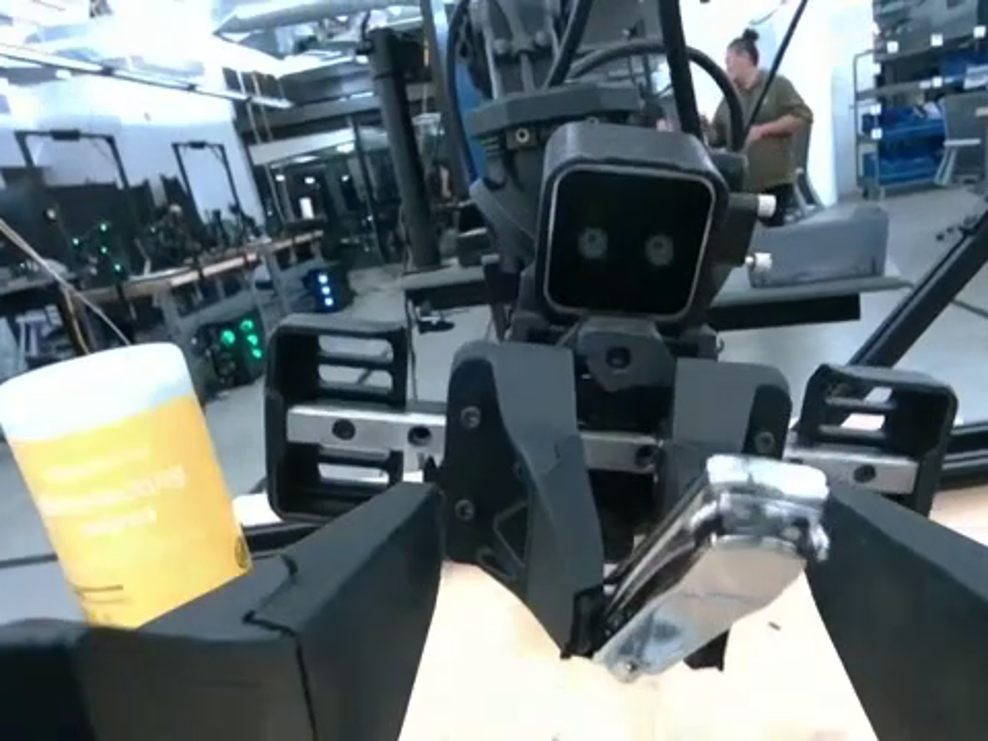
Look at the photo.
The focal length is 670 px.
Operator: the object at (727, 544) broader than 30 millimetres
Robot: No
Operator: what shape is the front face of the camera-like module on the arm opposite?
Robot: Square with rounded corners
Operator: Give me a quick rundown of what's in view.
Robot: Wrist view of a workshop or lab, with another black robot arm and gripper facing the camera and a shiny metallic object held between its fingers. A yellow container with a white top is on the left, and a light tabletop is below. Behind are workbenches with equipment and green lights, shelving on the right, and a person near the back.
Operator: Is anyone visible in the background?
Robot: Yes, one person at upper right
